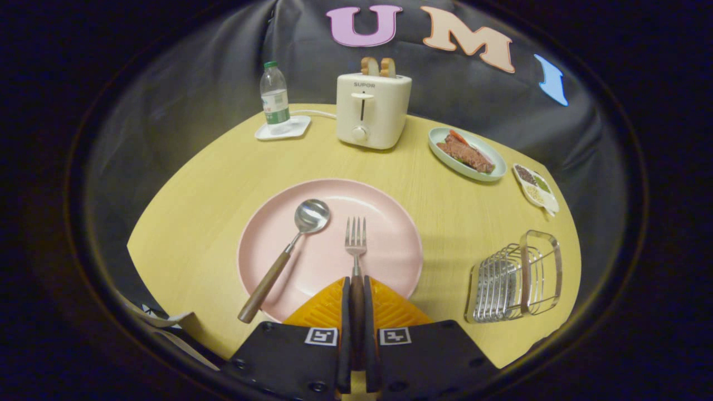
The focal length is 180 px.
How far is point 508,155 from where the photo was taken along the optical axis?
42.0cm

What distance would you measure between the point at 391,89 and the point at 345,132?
5.64 inches

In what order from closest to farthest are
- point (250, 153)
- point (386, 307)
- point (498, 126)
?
point (386, 307) → point (250, 153) → point (498, 126)

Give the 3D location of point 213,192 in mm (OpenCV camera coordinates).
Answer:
(-289, -33, 274)

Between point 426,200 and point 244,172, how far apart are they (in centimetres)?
35.0

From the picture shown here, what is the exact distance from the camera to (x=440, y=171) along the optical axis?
1.088 ft

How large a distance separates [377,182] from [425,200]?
87 mm

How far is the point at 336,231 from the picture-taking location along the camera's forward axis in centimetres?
23.1

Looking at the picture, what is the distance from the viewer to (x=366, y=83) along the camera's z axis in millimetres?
241

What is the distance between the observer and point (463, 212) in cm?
26.6

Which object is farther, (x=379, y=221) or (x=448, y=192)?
(x=448, y=192)

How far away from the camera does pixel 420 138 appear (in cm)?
41.4

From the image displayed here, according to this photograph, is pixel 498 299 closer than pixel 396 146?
Yes

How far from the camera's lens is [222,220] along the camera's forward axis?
9.38 inches

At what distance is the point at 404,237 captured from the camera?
0.218 meters

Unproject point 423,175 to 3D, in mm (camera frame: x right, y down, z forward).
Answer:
(118, -68, 319)

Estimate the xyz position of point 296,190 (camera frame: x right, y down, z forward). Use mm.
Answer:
(-89, -27, 243)

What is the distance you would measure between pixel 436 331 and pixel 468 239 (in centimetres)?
21.4

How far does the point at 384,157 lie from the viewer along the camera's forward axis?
13.75 inches

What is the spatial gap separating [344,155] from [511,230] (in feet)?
1.191

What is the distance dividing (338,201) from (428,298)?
192 mm

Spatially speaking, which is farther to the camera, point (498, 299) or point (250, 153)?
point (250, 153)

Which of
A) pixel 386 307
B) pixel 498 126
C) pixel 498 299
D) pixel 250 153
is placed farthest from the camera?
pixel 498 126
